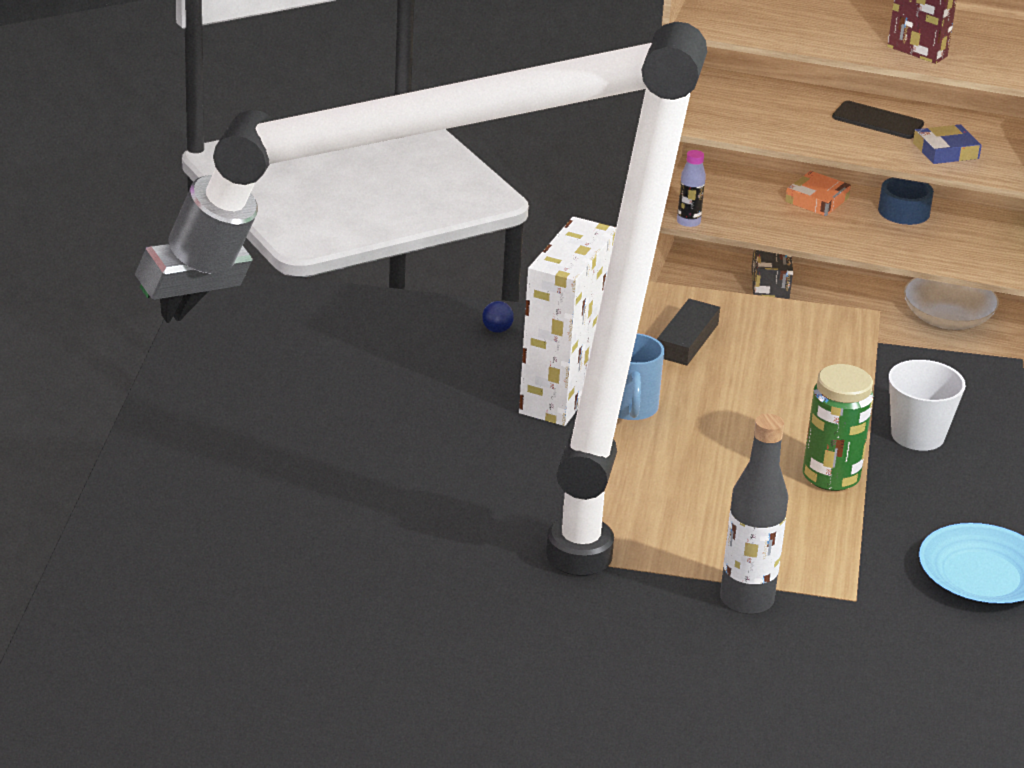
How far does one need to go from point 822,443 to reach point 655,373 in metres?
0.233

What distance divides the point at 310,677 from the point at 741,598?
18.81 inches

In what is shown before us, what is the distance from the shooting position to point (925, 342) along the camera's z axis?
4586 mm

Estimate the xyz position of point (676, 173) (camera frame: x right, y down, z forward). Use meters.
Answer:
(0.304, -0.389, 4.683)

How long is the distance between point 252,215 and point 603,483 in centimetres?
47.2

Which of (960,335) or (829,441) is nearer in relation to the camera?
(829,441)

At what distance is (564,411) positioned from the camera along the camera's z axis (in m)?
3.031

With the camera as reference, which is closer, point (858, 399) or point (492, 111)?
point (492, 111)

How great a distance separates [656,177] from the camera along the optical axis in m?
2.530

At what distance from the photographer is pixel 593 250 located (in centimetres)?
299.0

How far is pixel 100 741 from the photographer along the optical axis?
2.529 m

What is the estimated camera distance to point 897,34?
168.84 inches

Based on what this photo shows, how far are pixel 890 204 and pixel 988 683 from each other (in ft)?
6.540

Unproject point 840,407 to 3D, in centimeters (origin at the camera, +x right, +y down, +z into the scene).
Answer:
(37.4, 2.7, 288.9)

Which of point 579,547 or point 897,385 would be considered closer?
point 579,547

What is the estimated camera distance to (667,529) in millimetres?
2877

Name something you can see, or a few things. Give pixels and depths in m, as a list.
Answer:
- plate [976,561]: 2.852 m
- box [562,318]: 2.965 m

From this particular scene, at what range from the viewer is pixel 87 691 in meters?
2.592
